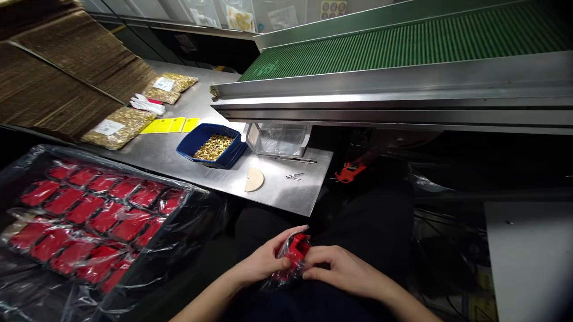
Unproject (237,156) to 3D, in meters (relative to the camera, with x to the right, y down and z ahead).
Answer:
(-0.184, -0.021, 0.476)

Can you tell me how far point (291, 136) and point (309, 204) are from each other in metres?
0.304

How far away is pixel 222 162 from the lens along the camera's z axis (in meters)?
0.423

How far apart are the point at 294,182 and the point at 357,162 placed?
268 mm

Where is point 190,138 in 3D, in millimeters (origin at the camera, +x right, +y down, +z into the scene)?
(-320, -92, 446)

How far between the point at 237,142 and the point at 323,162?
290mm

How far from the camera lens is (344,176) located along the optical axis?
1.677 ft

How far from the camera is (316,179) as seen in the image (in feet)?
1.487

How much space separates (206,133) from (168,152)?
17.7 cm

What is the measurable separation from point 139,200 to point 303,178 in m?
0.489

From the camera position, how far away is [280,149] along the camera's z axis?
0.483 meters

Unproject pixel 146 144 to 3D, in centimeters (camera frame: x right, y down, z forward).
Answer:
(-55.2, -8.1, 53.7)

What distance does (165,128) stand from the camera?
56.5 cm

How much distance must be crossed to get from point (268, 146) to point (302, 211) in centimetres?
29.5

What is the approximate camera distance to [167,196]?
0.418 meters

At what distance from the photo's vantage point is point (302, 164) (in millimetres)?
472

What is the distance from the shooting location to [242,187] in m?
0.451

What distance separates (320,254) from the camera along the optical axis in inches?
10.94
